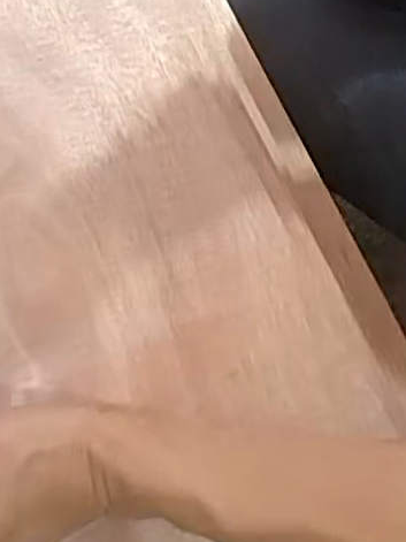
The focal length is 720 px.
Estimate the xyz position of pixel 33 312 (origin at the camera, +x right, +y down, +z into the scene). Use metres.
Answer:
(-0.091, 0.021, 0.393)

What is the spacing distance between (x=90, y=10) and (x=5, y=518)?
10.79 inches

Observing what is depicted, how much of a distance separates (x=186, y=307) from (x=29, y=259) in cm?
9.0

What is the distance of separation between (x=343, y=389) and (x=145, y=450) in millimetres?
112

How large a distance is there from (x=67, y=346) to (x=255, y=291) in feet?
0.342

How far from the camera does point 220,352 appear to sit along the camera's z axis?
38.9 centimetres

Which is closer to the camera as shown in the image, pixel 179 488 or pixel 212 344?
pixel 179 488

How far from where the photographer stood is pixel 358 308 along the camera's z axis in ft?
1.737

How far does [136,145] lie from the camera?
407 mm

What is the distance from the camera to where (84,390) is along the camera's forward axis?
1.251 ft

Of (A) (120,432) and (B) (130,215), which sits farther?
(B) (130,215)

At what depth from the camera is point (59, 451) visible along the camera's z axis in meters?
0.325

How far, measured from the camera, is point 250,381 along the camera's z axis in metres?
0.385

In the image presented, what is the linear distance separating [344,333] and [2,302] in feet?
0.602

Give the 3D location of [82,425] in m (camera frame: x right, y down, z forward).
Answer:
(-0.055, 0.068, 0.339)

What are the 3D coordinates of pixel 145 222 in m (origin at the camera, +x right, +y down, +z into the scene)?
(-0.032, -0.027, 0.399)

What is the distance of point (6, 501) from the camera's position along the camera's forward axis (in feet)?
1.031

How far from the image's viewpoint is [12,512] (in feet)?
1.031

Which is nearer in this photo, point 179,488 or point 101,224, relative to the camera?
point 179,488

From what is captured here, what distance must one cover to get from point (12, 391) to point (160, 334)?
0.268ft

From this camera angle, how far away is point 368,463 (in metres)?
0.316
